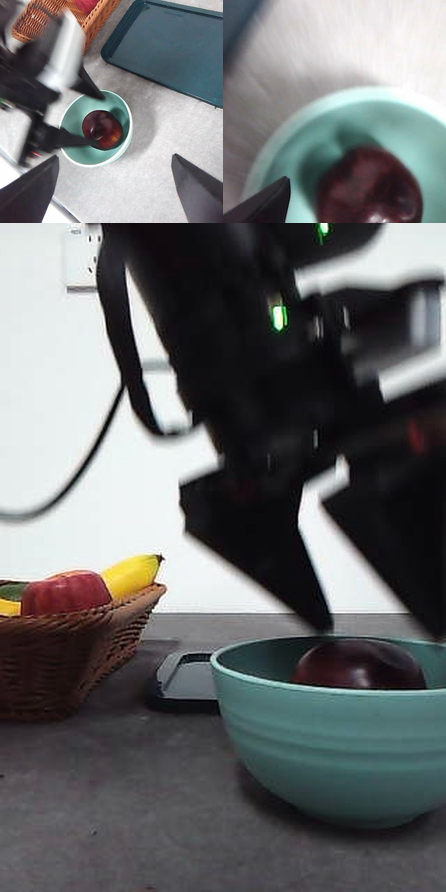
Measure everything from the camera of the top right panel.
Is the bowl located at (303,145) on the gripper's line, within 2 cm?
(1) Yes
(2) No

(2) No

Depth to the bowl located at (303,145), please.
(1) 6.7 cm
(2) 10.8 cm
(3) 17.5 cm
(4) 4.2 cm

(3) 17.5 cm

